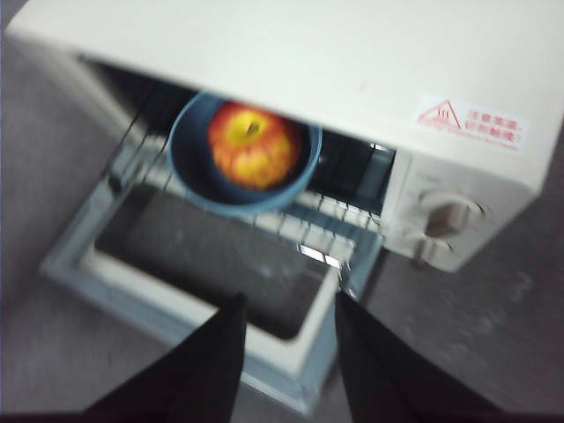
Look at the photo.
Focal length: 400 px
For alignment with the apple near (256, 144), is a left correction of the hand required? yep
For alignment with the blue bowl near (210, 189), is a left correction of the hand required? yep
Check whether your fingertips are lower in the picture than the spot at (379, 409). nope
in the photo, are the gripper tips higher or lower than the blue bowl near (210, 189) lower
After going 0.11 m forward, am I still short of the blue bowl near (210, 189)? yep
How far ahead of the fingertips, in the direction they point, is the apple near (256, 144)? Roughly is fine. 17 cm
